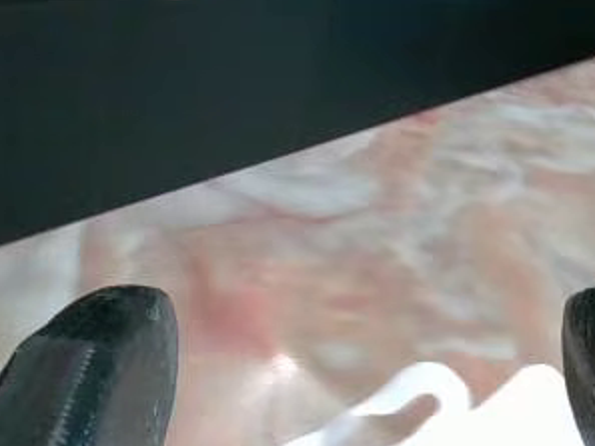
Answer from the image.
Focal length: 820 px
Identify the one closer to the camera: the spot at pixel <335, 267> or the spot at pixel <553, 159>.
In the depth comparison of the spot at pixel <335, 267> and the spot at pixel <553, 159>, the closer one is the spot at pixel <335, 267>.
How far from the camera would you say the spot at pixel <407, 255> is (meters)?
The depth of the spot at pixel <407, 255> is 0.287 m.
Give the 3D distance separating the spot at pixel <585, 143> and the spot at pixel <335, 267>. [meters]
As the crow flies, the spot at pixel <585, 143> to the spot at pixel <335, 267> is 0.195 m.
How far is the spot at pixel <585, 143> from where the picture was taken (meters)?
From the viewpoint of this photo, the spot at pixel <585, 143> is 0.406 m away.
